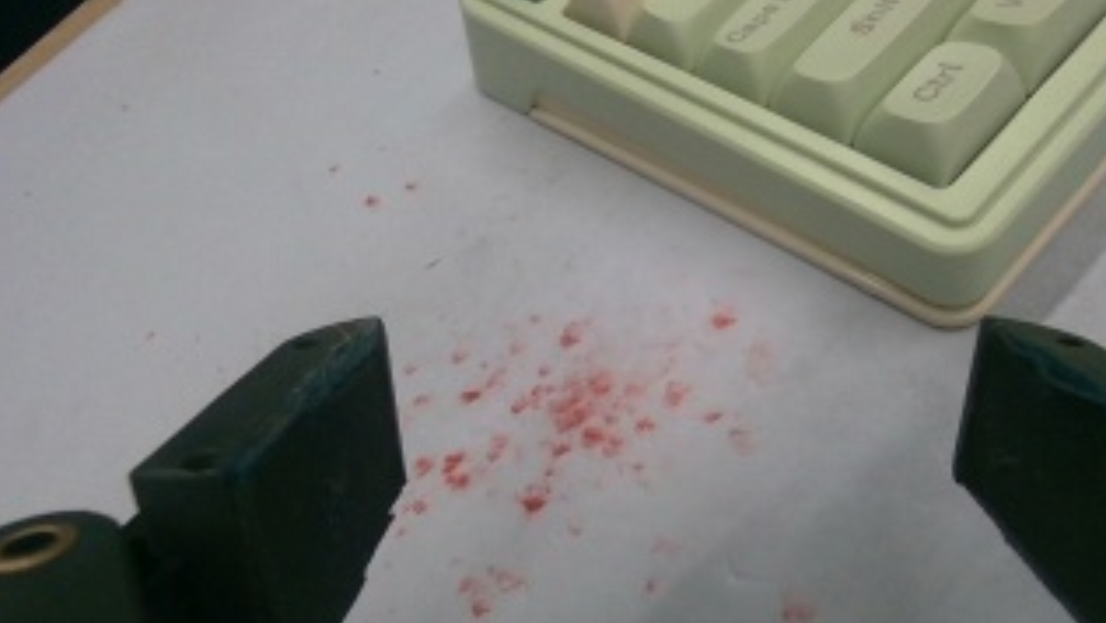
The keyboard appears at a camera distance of 12.1 cm.
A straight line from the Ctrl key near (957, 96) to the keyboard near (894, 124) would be 1.0 cm long.
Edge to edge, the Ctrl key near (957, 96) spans 2.3 cm.
